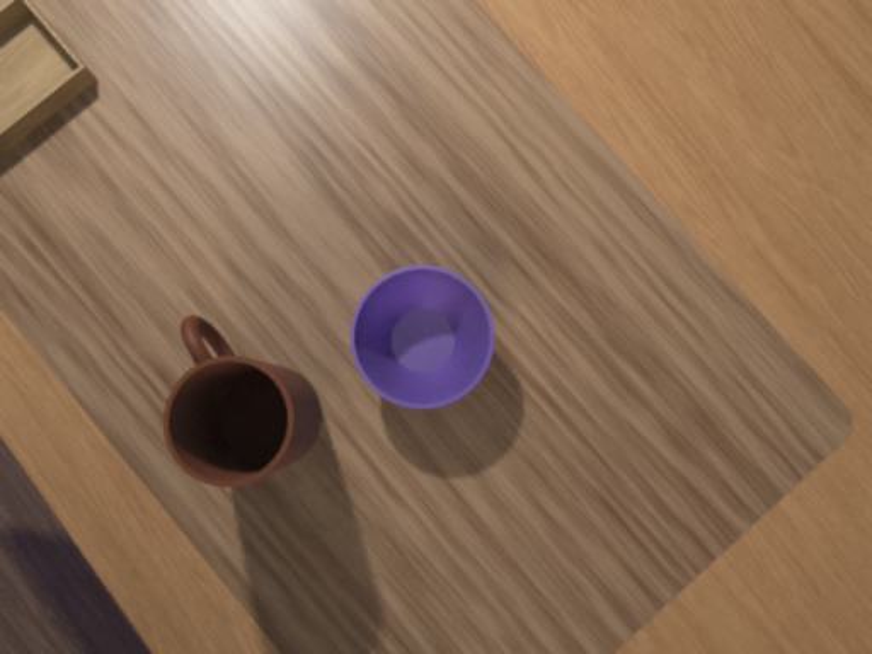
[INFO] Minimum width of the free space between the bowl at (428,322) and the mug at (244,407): 3.5 cm
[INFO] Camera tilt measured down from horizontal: 84 degrees
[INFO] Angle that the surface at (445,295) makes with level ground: 59 degrees
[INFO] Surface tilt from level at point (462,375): 61 degrees
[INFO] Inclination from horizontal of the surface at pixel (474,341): 60 degrees
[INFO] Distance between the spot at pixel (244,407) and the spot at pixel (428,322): 13.7 cm
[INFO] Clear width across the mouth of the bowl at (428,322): 8.6 cm
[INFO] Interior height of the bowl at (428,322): 3.8 cm
